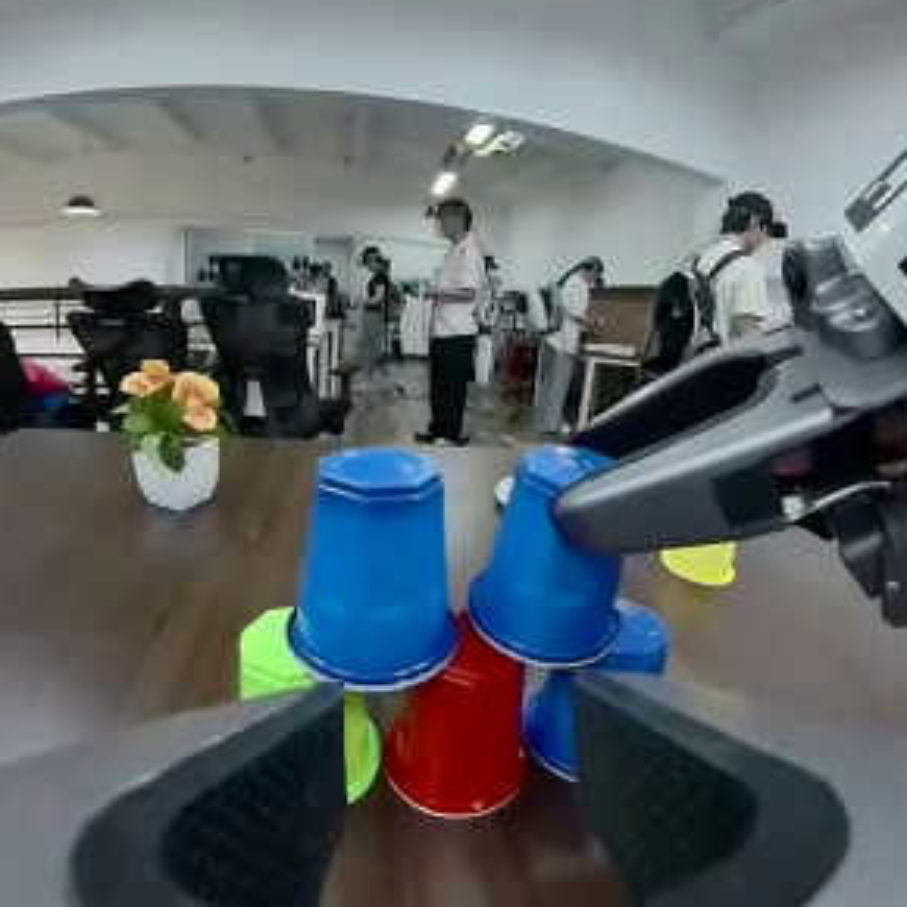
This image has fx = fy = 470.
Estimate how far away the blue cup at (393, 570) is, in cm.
17.3
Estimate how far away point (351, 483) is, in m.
0.157
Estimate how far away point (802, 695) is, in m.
0.259
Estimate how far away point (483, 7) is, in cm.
210.4
